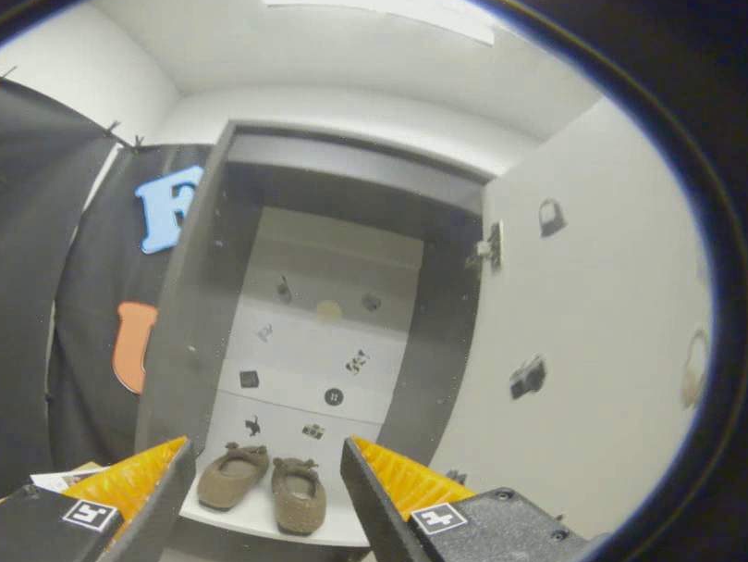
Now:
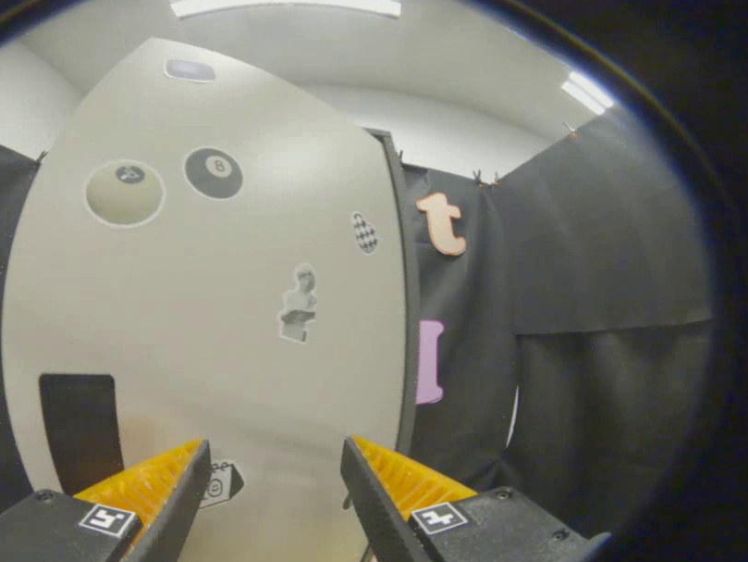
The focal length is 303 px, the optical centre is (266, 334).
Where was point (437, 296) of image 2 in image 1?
hidden
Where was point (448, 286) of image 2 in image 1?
hidden
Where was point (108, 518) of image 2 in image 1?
on the gripper
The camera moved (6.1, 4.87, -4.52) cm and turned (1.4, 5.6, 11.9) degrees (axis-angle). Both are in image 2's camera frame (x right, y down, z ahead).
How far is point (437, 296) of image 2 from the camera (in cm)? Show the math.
Match in image 1: hidden, so can't triangulate
Depth ≈ 92.2 cm
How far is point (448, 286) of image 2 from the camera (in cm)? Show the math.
Match in image 1: hidden, so can't triangulate
Depth ≈ 92.1 cm
